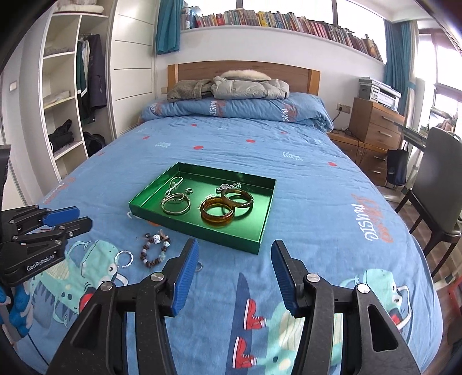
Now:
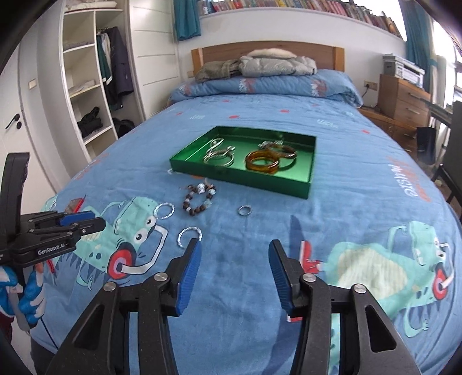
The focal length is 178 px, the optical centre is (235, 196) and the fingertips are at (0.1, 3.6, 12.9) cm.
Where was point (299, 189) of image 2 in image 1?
[250, 246]
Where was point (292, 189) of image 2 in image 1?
[243, 246]
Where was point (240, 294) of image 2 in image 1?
[192, 344]
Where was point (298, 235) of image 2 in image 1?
[244, 293]
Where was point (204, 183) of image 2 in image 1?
[159, 234]
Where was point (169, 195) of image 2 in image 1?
[128, 243]
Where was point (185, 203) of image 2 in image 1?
[142, 254]
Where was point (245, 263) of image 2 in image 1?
[195, 318]
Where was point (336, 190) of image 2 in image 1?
[289, 243]
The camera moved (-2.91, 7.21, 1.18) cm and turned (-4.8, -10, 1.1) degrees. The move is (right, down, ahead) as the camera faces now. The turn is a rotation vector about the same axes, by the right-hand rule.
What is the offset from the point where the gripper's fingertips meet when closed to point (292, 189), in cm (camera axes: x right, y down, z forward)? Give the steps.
Same point in image 1: (243, 246)
Lens distortion: small
With the camera's turn undone = (243, 246) rotated by (4.8, 10, -1.1) degrees = (275, 231)
Shift in y = 231 - 189 = 42 px
Pixels from centre = 231 - 196 = 35 px
Depth = (focal length * move down - pixels from centre * move ahead) / shift = (178 * 7.21 - 35 * 1.18) / 42 = (1283.38 - 41.3) / 42 = 1242.08 / 42 = 29.6 cm
Right of the camera ~ 9.9 cm
Down from the camera ~ -1.2 cm
From the fingertips = (right, down, depth) - fingertips = (9.9, -1.2, 29.6) - (0.1, 3.6, 12.9) = (9.8, -4.8, 16.7) cm
Between the fingers? no
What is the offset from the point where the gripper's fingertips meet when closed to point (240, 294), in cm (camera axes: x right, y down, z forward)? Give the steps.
Same point in image 1: (192, 344)
Lens distortion: too large to triangulate
Depth by eye ~ 18.5 cm
Right of the camera ~ 0.7 cm
Down from the camera ~ 11.4 cm
From the fingertips = (right, down, depth) - fingertips = (0.7, 11.4, 18.5) - (0.1, 3.6, 12.9) = (0.6, 7.8, 5.6) cm
Between the fingers? no
